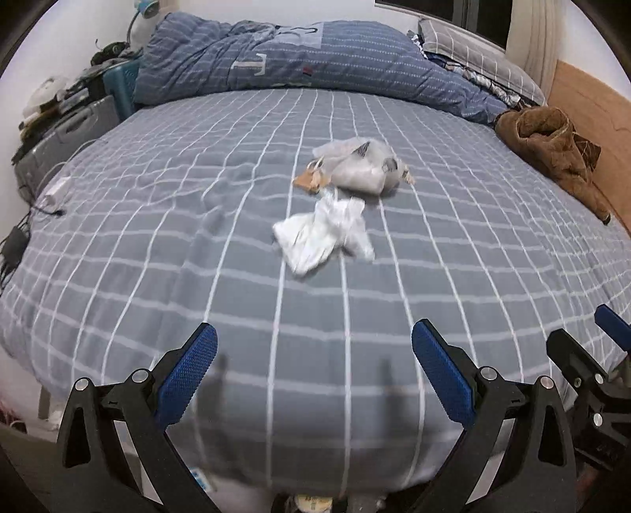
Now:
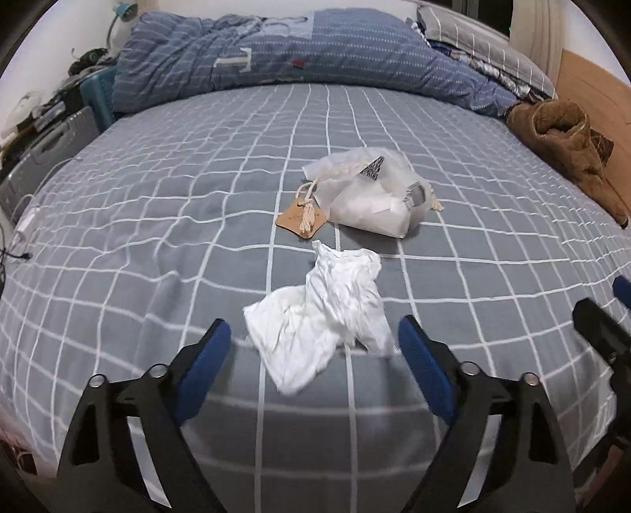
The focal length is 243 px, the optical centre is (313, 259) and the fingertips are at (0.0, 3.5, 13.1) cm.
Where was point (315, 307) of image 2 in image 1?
[320, 223]
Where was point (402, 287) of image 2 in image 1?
[381, 226]
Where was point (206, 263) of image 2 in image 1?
[243, 204]
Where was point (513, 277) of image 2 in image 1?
[472, 232]
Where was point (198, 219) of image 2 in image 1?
[232, 181]
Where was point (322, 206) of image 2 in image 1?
[326, 173]
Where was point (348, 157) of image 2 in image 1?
[346, 143]
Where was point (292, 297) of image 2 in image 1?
[305, 219]
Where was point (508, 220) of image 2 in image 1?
[473, 196]
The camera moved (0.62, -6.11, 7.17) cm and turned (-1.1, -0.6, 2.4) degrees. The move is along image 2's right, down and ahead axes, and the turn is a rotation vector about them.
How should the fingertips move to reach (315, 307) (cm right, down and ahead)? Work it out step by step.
Match in image 1: (320, 223)
Lens distortion: small
Without the rotation = (320, 223) rotated by (1.1, 0.6, -2.4) degrees = (321, 218)
Shift in y = 218 − 307 = -89 px
Pixels from centre = 218 − 259 = -41 px
Depth = (focal length × move down − pixels from centre × move ahead) ÷ shift = (243 × (-6.11) − (-41) × 7.17) ÷ (-89) = (-1484.73 − (-293.97)) ÷ (-89) = -1190.76 ÷ (-89) = 13.4 cm
Right of the camera = (x − centre x) × depth ÷ focal length = (315 − 313) × 13.4 ÷ 243 = 0.1 cm
Down from the camera = (y − centre y) × depth ÷ focal length = (307 − 259) × 13.4 ÷ 243 = 2.6 cm
From the fingertips = (right, down, depth) − fingertips = (0.1, 2.6, 13.4) − (0.0, 3.5, 13.1) = (0.1, -0.9, 0.3) cm
Would closing now pinch that exact spot? maybe
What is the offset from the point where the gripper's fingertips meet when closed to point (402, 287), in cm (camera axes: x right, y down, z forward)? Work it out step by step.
Match in image 1: (381, 226)
Lens distortion: small
Without the rotation = (381, 226) rotated by (1.1, 0.6, -2.4) degrees = (382, 218)
Shift in y = 218 − 287 = -69 px
Pixels from centre = 218 − 259 = -41 px
Depth = (focal length × move down − pixels from centre × move ahead) ÷ shift = (243 × (-6.11) − (-41) × 7.17) ÷ (-69) = (-1484.73 − (-293.97)) ÷ (-69) = -1190.76 ÷ (-69) = 17.3 cm
Right of the camera ≈ 6.7 cm
Down from the camera ≈ 2.1 cm
From the fingertips = (right, down, depth) − fingertips = (6.7, 2.1, 17.3) − (0.0, 3.5, 13.1) = (6.7, -1.4, 4.2) cm
Would closing now pinch that exact spot? no
